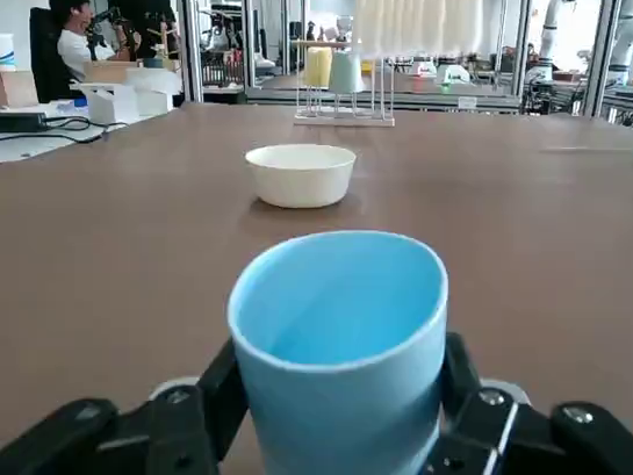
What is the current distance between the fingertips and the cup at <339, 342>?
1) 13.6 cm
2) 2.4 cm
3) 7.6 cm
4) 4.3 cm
2
